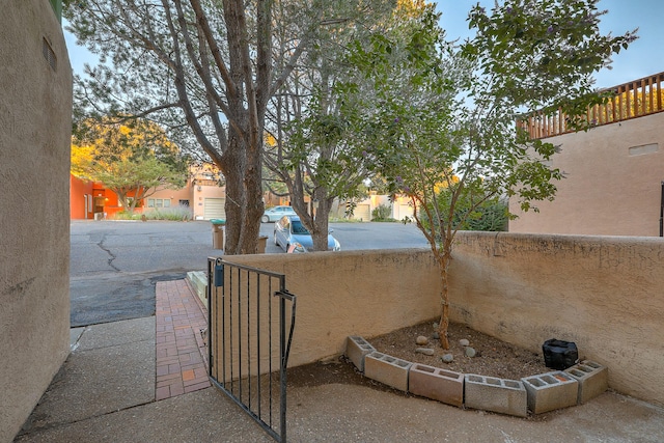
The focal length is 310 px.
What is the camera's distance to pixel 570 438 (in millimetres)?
2189

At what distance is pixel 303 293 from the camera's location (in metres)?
3.09

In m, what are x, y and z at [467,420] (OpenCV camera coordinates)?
(1.01, 1.49, 2.36)

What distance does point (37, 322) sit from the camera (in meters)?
2.35

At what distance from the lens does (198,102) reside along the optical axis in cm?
585

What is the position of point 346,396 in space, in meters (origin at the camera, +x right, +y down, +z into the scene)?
(0.12, 1.47, 2.64)

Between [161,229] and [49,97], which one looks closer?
[49,97]

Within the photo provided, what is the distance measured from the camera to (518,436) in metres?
2.20

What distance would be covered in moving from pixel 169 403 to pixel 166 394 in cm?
14

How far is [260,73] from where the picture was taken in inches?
140

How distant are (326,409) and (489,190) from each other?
2593mm

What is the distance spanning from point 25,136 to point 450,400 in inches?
144

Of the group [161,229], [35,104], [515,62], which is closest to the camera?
[35,104]

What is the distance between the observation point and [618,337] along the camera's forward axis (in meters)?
2.79

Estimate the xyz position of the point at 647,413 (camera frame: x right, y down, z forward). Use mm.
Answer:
(2493, 1515, 2484)

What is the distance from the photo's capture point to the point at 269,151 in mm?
6707

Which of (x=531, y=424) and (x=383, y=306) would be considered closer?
(x=531, y=424)

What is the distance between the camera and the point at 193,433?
214cm

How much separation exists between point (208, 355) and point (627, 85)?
298 inches

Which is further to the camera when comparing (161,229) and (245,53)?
(161,229)

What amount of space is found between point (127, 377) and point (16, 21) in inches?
110

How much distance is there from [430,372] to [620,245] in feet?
6.79

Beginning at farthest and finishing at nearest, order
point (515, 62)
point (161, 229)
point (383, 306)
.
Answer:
1. point (161, 229)
2. point (383, 306)
3. point (515, 62)
